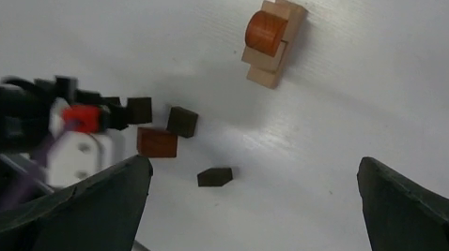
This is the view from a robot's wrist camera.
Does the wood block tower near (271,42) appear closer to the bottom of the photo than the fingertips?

no

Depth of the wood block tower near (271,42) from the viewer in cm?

33.3 centimeters

